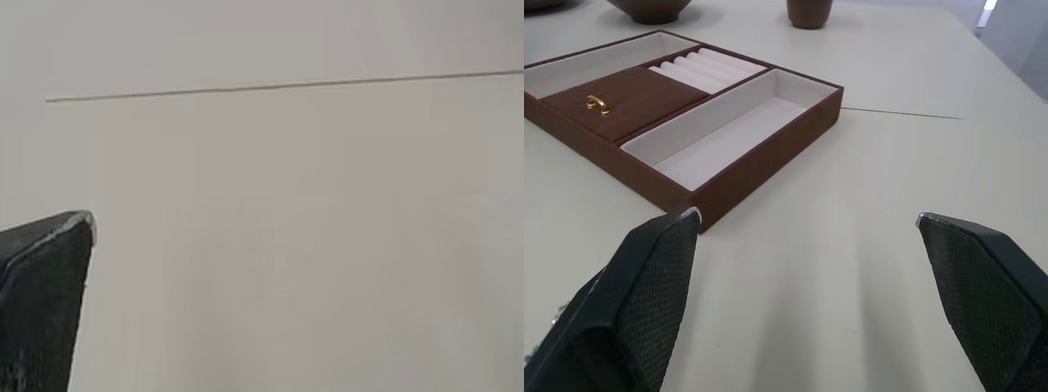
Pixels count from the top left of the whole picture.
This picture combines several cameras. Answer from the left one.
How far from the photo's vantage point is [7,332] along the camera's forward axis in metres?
0.071

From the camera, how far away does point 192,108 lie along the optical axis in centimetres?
27.9

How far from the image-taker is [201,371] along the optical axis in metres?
0.195

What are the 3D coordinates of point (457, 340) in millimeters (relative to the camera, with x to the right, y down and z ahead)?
(53, 39, 197)

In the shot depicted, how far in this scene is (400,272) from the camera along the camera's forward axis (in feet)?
0.713

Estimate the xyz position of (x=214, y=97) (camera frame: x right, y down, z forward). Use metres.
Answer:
(-0.019, -0.039, 0.283)

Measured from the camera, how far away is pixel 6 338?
0.232ft

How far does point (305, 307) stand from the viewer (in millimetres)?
209

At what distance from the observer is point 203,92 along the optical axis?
0.938 feet

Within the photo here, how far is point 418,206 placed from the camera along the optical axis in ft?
0.783

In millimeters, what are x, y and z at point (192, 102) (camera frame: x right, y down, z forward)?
(-27, -37, 281)

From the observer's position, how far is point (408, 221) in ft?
0.767
